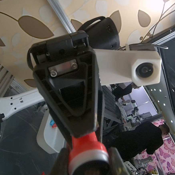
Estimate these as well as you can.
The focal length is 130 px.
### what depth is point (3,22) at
22.0 inches

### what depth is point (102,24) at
9.9 inches

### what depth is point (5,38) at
23.7 inches

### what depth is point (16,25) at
22.5 inches

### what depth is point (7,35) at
23.4 inches

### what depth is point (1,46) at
24.6 inches

